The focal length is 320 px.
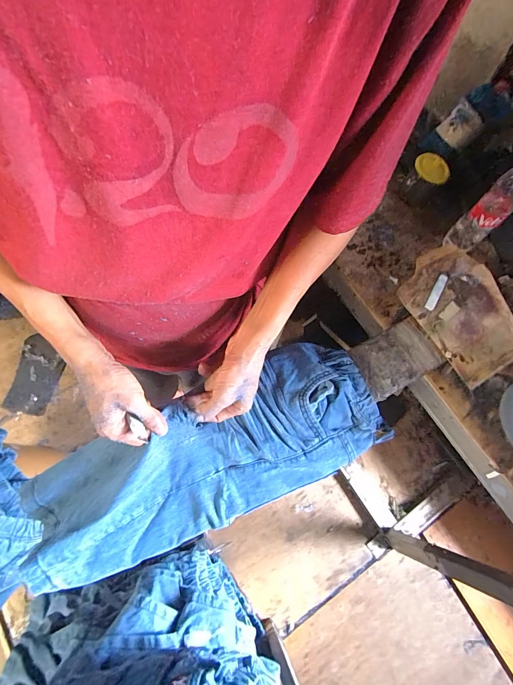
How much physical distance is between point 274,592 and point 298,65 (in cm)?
143.5

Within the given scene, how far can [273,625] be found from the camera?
1096 millimetres

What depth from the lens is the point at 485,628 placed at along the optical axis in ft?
3.751

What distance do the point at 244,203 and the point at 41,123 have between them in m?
0.135

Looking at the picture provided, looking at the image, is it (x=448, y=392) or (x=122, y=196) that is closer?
(x=122, y=196)

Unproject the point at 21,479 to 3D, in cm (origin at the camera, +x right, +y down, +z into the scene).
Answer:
(-54.3, 31.6, 73.5)

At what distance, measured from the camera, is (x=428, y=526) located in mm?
1208

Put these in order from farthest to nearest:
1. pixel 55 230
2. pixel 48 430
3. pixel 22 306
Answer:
pixel 48 430
pixel 22 306
pixel 55 230

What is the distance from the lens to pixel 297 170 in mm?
253

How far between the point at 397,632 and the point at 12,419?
1699mm

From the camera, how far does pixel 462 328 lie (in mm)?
562

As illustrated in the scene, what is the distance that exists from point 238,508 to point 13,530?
58.9 cm

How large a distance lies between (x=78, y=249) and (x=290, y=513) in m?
1.259

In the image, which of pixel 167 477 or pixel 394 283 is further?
pixel 394 283

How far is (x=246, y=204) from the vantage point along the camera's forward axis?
0.827 feet

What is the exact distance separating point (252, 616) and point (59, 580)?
968 mm

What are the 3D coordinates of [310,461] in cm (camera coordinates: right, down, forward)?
(7.5, 16.5, 44.1)

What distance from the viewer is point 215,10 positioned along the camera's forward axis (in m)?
0.152

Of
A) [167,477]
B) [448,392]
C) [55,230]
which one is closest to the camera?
[55,230]

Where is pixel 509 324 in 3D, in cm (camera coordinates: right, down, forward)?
(44.0, -3.1, 55.3)

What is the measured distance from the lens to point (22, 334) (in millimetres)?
1452

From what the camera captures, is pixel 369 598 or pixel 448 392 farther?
pixel 369 598

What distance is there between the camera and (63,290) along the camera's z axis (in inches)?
12.63
